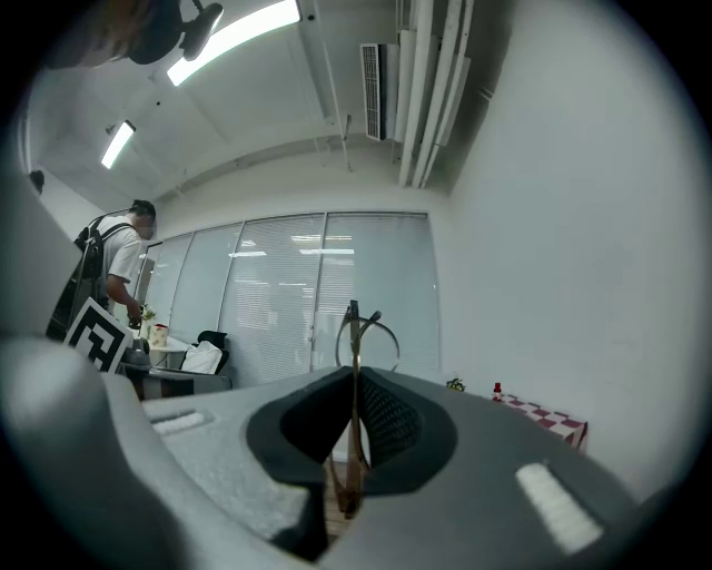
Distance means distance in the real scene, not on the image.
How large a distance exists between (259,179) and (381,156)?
67.82 inches

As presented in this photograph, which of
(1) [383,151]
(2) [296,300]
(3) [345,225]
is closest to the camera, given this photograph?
(2) [296,300]

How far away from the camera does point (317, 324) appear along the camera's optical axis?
143.0 centimetres

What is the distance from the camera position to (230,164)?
202.9 centimetres

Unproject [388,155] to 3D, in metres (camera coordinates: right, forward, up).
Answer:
(0.412, 1.874, 1.717)

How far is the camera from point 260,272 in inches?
63.48

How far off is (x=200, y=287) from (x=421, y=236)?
103.23 inches

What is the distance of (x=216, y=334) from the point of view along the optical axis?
131.2 centimetres

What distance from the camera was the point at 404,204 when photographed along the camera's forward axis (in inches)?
64.77

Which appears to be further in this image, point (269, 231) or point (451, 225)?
point (269, 231)

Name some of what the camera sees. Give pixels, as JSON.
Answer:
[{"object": "glasses", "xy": [359, 333]}]

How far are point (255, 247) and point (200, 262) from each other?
946 millimetres

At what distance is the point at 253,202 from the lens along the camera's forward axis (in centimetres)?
187.8

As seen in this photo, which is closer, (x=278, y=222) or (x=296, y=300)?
(x=296, y=300)

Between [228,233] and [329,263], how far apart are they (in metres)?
1.492

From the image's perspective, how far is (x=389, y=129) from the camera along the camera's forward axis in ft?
4.008

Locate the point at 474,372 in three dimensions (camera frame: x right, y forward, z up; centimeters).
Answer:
(93.7, 110.3, -69.3)

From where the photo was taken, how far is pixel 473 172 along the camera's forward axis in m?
1.116
